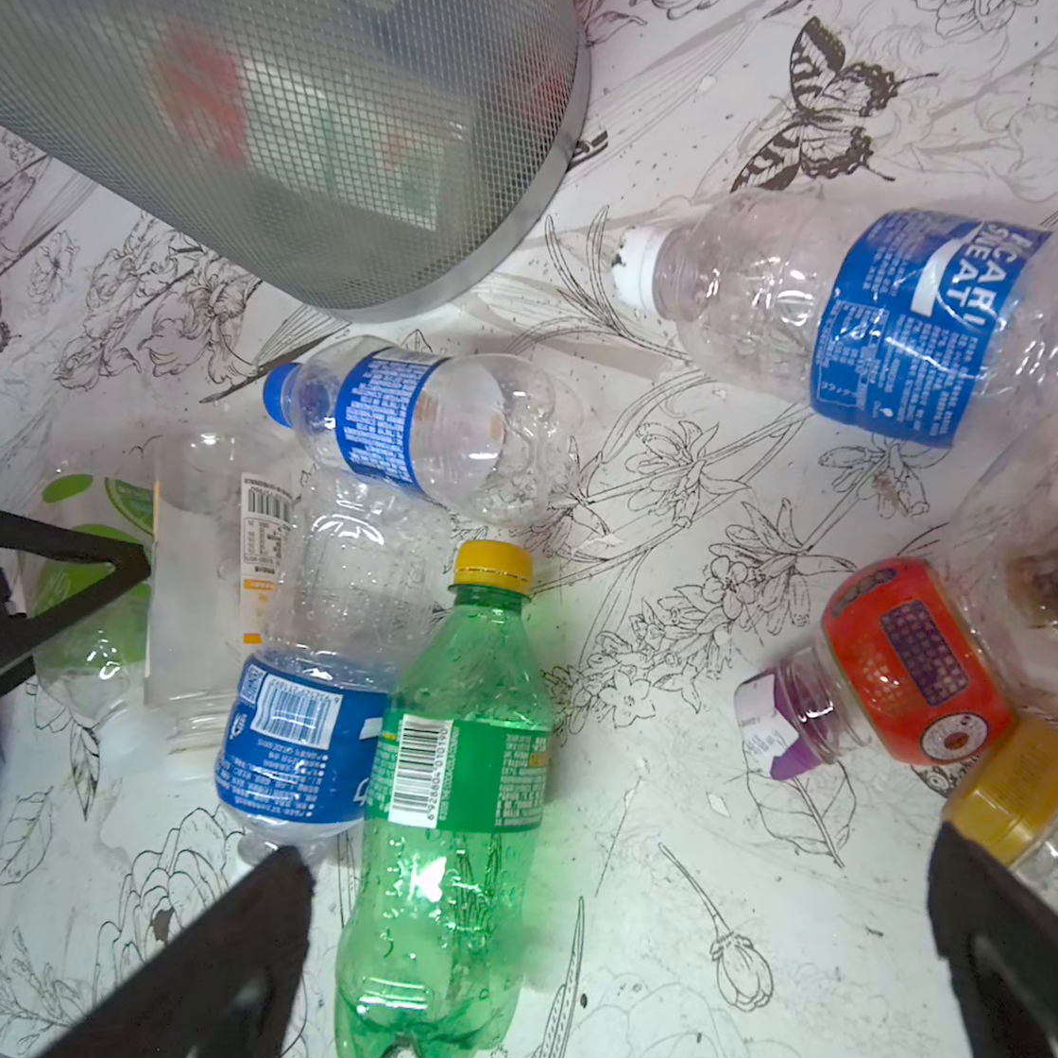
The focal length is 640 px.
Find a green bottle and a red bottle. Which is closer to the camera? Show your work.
Green bottle: pixel (453, 798), depth ~ 20.5 cm
Red bottle: pixel (897, 668), depth ~ 17.1 cm
Depths: 17.1 < 20.5
Closer to the camera: red bottle
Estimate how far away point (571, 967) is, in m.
0.236
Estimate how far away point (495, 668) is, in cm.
22.8
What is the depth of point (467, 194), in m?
0.285
